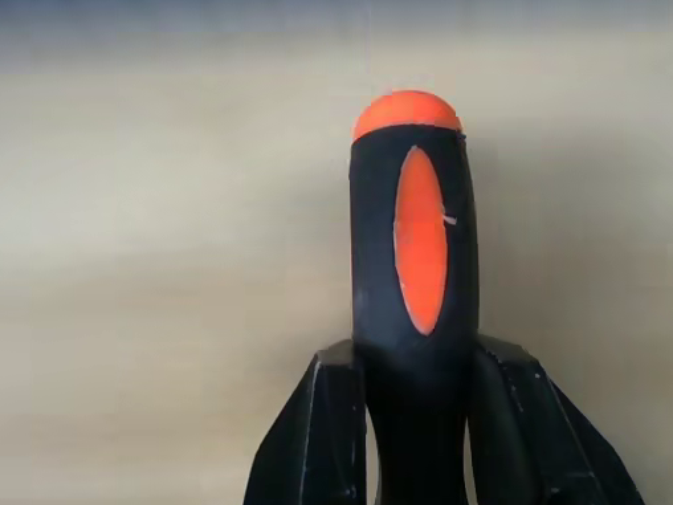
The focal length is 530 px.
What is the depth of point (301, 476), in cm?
6.6
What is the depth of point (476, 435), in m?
0.089
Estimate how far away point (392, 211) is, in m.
0.090
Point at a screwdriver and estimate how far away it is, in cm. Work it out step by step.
Pixel: (414, 293)
Endpoints: (355, 350), (472, 348)
Apparent span = sqrt((472 - 355)^2 + (350 - 348)^2) = 117 px
Actual span: about 2.0 cm
Depth = focal length * actual span / apparent span = 530 * 2.0 / 117 = 9.1 cm
